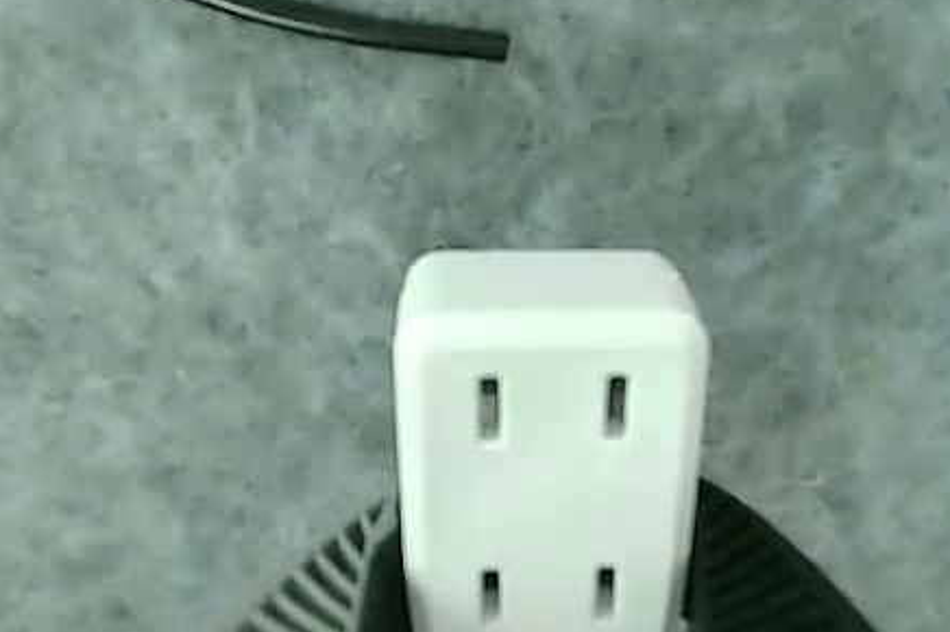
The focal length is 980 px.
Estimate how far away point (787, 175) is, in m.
0.140
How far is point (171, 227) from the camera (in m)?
0.130
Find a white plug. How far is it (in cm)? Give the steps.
Pixel: (547, 367)
Endpoints: (399, 487), (696, 487)
Apparent size = 696 - 399 = 297 px
True size ≈ 3.1 cm
Depth = focal length × true size / apparent size = 980 × 3.1 / 297 = 10.2 cm
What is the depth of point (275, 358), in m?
0.136
